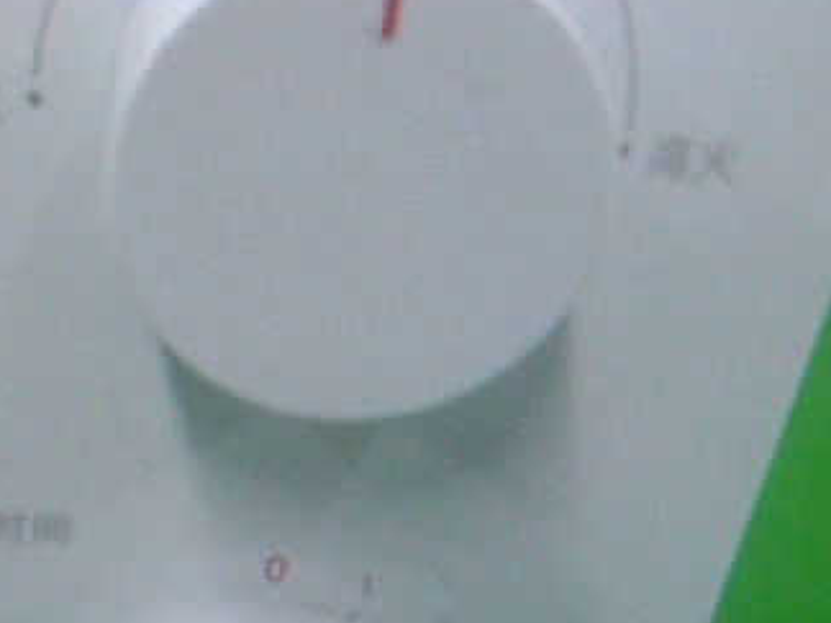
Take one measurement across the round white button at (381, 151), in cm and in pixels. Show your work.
Actual span ~ 3.5 cm
Edges: (113, 120), (607, 178)
Apparent span = sqrt((607 - 113)**2 + (178 - 120)**2) = 497 px
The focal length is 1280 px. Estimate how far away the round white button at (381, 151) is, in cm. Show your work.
Distance from the camera = focal length * actual span / apparent span = 1280 * 3.5 / 497 = 9.0 cm
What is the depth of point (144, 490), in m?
0.120
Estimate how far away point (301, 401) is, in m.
0.100
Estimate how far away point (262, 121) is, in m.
0.089
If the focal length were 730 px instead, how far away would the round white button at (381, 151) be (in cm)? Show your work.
Distance from the camera = focal length * actual span / apparent span = 730 * 3.5 / 497 = 5.1 cm
